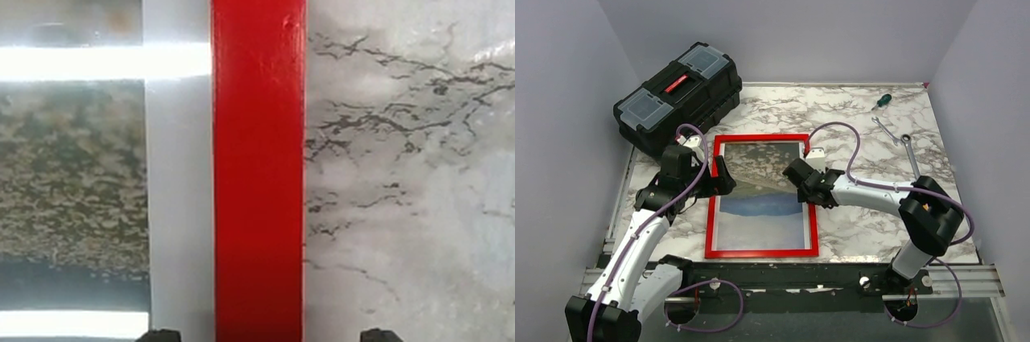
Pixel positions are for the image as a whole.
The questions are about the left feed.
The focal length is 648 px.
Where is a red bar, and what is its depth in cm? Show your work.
Pixel: (257, 112)
Opposite edges: (214, 259), (302, 259)
Apparent span = 302 - 214 = 88 px
Real span: about 2.0 cm
Distance = focal length * real span / apparent span = 648 * 2.0 / 88 = 14.7 cm
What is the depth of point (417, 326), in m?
0.180
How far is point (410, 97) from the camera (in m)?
0.167
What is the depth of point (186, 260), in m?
0.165
